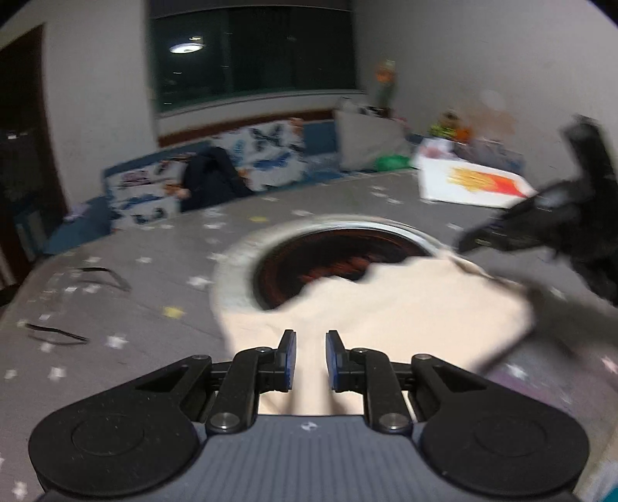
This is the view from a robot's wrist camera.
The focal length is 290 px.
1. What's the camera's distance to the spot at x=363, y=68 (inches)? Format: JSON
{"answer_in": 96.3}
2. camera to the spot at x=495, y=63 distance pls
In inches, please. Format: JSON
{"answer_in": 48.5}
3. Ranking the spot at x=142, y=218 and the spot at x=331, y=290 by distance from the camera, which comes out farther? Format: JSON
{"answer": "spot at x=142, y=218"}
